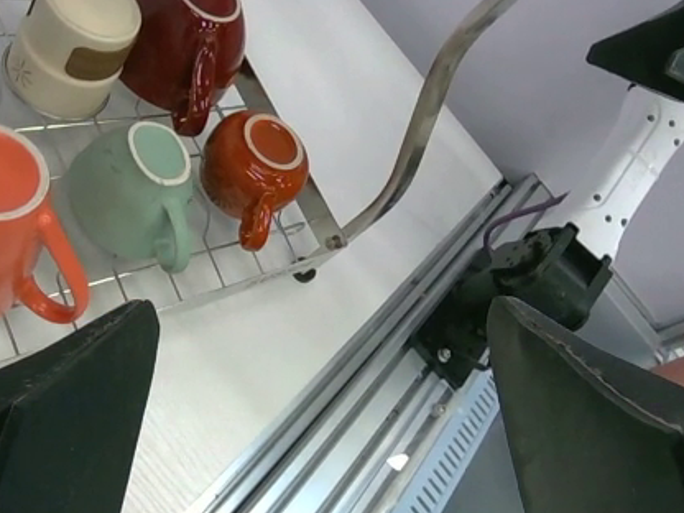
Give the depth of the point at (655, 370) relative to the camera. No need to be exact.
Around 85 cm.
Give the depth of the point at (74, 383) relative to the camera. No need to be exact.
Around 10 cm.
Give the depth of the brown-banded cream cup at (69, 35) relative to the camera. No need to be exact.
Around 39 cm.
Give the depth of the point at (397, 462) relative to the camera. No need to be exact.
Around 56 cm.
